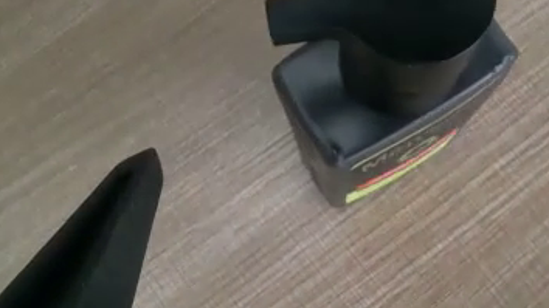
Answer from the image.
is the camera less than 10 centimeters away from the surface at (495,214)
(yes/no) -> no
Calculate the distance from the black pump bottle @ (390,59) to the surface at (149,171). (Unit: centimeters) Roughly is fine. -> 6
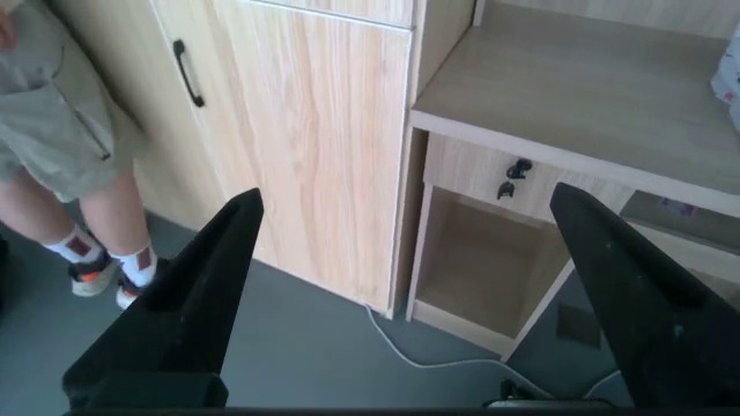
is the camera less than 30 centimeters away from the cupboard door @ (312,150)
(yes/no) -> no
Calculate the distance from the floor @ (324,335) to the cupboard door @ (312,150). (Unit: centimeters) Roughly is fine. -> 60
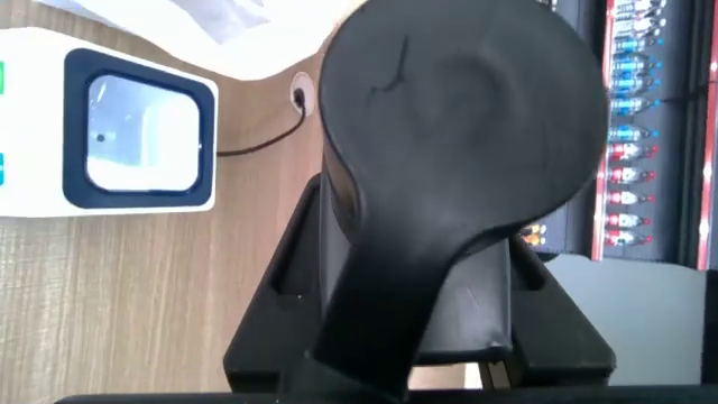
is the camera less than 11 centimeters away from the scan box @ (135,134)
(yes/no) -> no
Calculate the distance from the surface at (113,63) to the scan box @ (135,134). (Unit: centimeters) Roughly is fine. -> 4
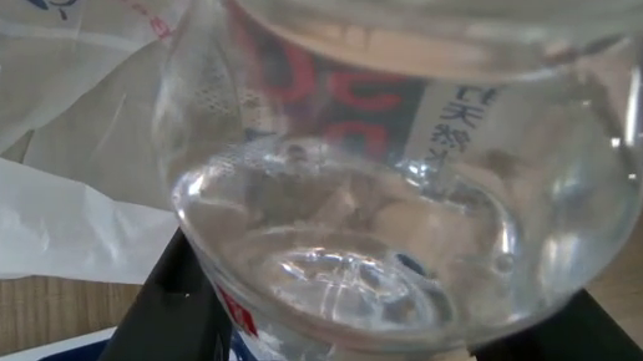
is the camera less than 30 centimeters away from the surface at (87,76)
(yes/no) -> yes
Calculate the distance from the surface at (97,62) to the surface at (75,293). (Unit: centimeters) Roughly is fine. -> 13
